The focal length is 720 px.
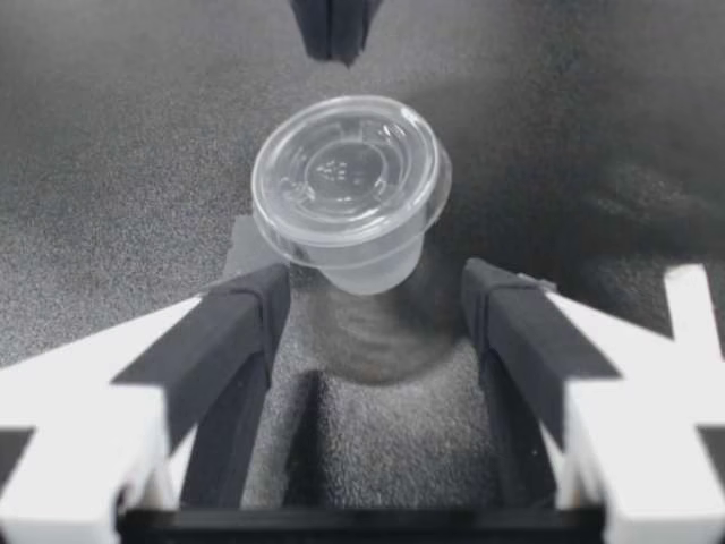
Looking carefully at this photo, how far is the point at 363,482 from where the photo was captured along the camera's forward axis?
149 millimetres

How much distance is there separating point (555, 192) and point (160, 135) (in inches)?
4.71

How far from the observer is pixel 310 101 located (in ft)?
0.71

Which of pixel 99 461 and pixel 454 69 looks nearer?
pixel 99 461

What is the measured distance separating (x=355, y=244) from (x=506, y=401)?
0.05 m

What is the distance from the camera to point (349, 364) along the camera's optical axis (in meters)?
0.17

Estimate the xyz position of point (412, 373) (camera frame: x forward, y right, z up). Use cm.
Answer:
(16.1, 1.2, -2.0)

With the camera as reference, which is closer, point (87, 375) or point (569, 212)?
point (87, 375)

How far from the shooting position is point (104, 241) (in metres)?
0.20

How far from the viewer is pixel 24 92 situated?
9.76 inches

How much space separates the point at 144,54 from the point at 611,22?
152mm

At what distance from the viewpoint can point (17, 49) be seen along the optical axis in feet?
0.87

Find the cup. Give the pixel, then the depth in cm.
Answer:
[347,183], 14.3 cm

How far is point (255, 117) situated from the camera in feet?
0.72

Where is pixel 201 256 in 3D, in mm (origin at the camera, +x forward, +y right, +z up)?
(191, -42, 7)

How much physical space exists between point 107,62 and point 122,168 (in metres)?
0.06

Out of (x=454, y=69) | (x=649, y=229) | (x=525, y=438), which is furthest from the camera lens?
(x=454, y=69)

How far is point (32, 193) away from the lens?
0.22m
